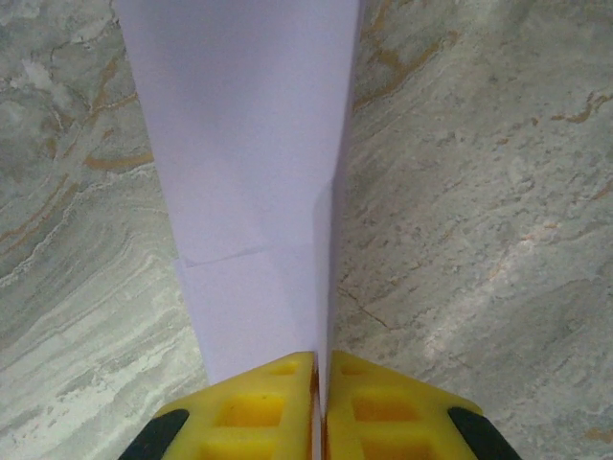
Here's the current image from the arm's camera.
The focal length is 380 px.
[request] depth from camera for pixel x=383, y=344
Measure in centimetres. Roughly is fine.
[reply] 11 centimetres
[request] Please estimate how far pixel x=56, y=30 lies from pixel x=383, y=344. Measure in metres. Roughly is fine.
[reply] 0.13 metres
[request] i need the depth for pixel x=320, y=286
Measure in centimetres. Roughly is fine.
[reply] 10 centimetres
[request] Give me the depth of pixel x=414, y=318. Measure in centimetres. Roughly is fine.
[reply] 10 centimetres
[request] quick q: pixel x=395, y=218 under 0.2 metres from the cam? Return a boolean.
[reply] true
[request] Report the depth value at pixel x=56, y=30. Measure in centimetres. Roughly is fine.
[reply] 10 centimetres
